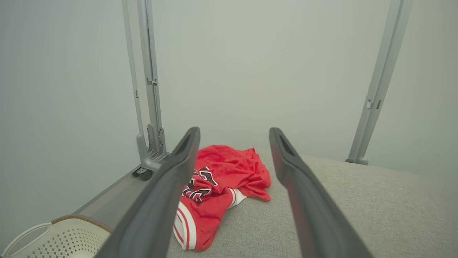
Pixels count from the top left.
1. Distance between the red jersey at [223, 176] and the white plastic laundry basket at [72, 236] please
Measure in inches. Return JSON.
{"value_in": 22.4}
